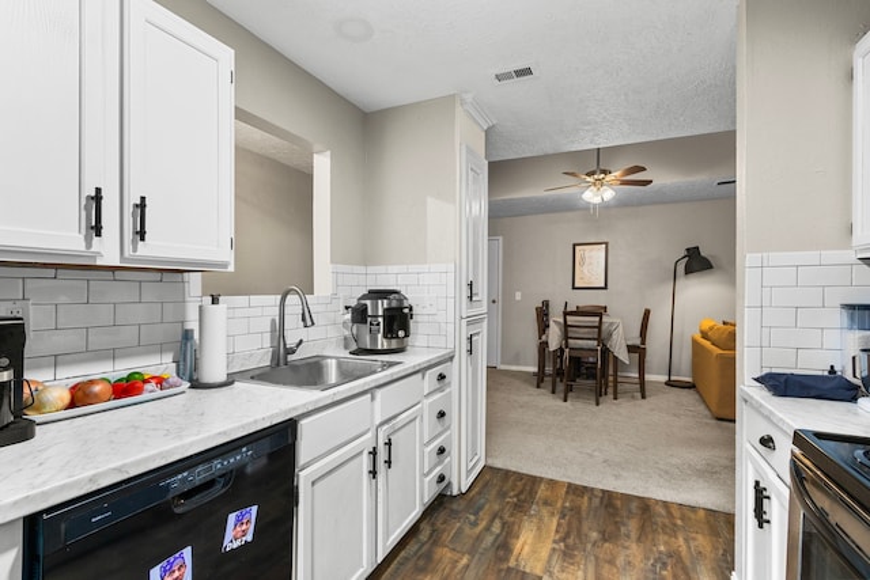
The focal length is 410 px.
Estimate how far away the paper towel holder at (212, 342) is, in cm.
148.8
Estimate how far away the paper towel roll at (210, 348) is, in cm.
149.7
